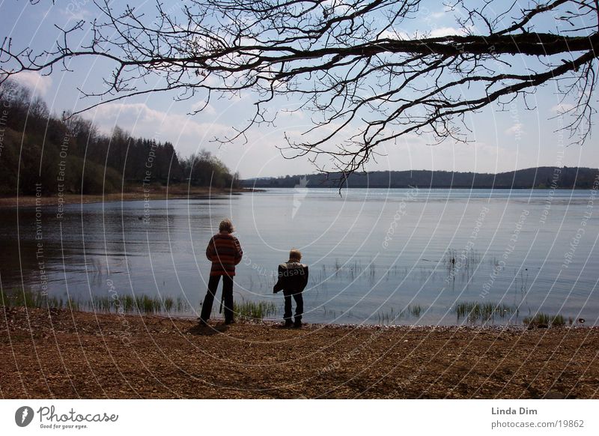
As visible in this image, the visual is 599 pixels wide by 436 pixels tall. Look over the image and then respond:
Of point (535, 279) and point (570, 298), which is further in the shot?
point (535, 279)

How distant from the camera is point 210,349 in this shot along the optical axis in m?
9.03

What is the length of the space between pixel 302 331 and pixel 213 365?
15.1ft

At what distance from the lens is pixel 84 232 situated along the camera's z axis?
1625 inches

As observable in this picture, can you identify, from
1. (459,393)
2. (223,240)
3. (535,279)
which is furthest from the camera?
(535,279)

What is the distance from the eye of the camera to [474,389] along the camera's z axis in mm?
6445

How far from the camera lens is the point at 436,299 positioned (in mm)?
18234

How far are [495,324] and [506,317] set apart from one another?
108 cm

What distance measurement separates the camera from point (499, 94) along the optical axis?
7.67 metres

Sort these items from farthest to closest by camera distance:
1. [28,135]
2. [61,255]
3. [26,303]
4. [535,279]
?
1. [28,135]
2. [61,255]
3. [535,279]
4. [26,303]

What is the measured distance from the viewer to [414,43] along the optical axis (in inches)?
269

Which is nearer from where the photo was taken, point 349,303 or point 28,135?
point 349,303

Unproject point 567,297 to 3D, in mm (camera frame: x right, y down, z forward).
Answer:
(8893, 2642, 18859)

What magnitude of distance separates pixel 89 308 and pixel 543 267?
19183 mm

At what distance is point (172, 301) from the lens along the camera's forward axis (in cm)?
1673

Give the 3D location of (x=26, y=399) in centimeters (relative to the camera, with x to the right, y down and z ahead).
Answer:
(-270, 180, 564)

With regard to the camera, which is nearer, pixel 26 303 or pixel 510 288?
pixel 26 303

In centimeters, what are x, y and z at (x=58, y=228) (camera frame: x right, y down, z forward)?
(-1880, 79, 4431)

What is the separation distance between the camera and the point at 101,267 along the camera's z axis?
24375 mm

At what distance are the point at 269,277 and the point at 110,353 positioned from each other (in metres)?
13.8

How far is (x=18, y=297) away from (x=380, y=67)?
13104 mm

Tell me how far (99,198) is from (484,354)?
74.8m

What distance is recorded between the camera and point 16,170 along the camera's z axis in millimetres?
52406
